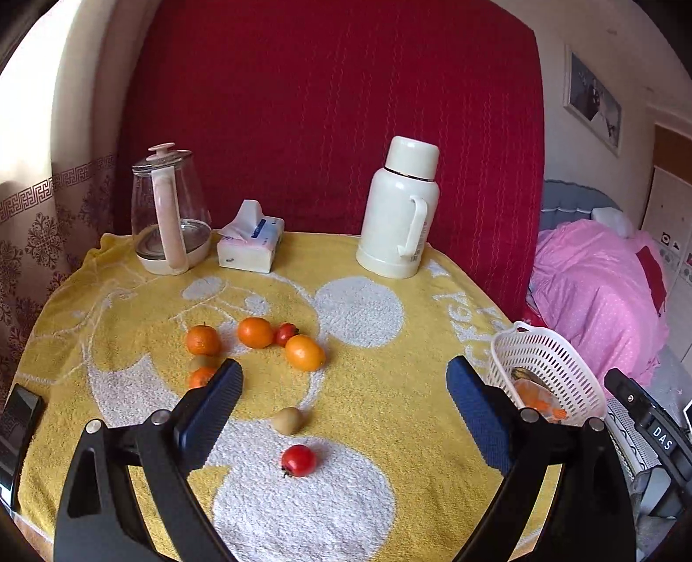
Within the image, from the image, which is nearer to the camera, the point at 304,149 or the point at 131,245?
the point at 131,245

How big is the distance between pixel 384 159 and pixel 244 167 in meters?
0.454

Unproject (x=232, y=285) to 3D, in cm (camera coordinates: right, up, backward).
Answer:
(-17.3, -0.7, -38.6)

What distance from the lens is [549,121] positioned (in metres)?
1.106

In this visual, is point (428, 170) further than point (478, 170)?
No

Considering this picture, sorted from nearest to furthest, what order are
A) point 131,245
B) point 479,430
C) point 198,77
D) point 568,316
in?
point 479,430, point 131,245, point 198,77, point 568,316

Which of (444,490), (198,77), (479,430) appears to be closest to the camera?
(479,430)

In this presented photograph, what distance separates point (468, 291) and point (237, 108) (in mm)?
838

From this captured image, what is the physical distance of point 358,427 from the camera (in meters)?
0.237

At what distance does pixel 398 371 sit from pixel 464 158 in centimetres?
87.9

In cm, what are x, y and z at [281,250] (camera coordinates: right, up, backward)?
(-12.1, 5.7, -49.7)

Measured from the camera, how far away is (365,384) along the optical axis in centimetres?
28.3

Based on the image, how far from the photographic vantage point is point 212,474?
6.51 inches

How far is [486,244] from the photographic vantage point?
0.969 m

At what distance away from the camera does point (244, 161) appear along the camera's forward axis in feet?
2.448

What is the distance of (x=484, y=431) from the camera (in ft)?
0.234

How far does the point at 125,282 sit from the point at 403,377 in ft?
1.463

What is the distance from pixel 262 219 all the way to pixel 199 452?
1.505ft

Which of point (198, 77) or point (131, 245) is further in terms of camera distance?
point (198, 77)

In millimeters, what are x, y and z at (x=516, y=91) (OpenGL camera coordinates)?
(762, 852, -798)

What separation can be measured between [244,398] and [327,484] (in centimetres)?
11.9

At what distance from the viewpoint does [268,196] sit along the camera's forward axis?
0.798m

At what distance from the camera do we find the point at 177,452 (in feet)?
0.179
